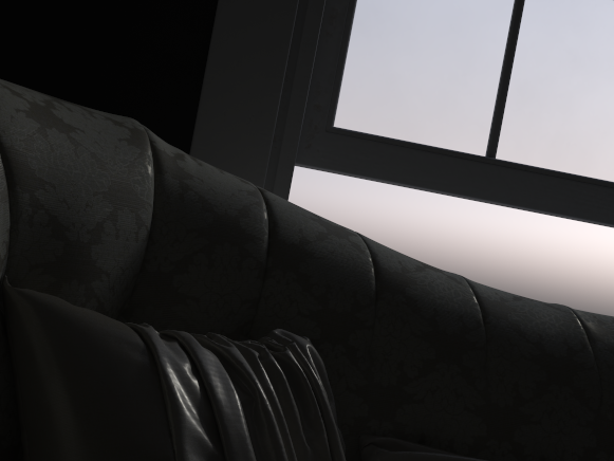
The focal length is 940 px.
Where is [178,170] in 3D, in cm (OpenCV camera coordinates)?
(-21, -10, 156)

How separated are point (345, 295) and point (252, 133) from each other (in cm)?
67

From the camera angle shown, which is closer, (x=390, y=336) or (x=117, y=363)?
(x=117, y=363)

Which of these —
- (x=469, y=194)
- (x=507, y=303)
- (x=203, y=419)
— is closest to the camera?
(x=203, y=419)

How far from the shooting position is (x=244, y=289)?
152 cm

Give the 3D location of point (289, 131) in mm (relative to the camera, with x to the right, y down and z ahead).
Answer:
(-42, -227, 2170)

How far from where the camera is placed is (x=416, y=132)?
2.28 meters

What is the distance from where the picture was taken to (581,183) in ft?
7.48

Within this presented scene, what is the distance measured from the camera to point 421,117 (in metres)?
2.28

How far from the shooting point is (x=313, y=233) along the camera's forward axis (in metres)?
1.65

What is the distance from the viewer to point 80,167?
1.35 m

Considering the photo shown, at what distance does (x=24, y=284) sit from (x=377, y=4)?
1.31m

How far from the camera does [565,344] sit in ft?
5.51

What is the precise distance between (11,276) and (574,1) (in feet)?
5.32

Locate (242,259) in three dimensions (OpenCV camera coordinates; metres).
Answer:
(-0.11, 0.05, 1.53)

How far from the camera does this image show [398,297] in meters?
1.63

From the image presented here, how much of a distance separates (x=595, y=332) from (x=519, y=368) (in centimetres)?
20

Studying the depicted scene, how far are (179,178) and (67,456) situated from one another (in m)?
0.57

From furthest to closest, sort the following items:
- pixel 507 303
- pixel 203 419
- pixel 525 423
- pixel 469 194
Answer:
pixel 469 194
pixel 507 303
pixel 525 423
pixel 203 419

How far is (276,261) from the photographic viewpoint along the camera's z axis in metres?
1.57

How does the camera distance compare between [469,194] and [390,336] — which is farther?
[469,194]

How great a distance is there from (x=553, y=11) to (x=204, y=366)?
58.5 inches

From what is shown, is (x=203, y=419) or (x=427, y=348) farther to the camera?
(x=427, y=348)
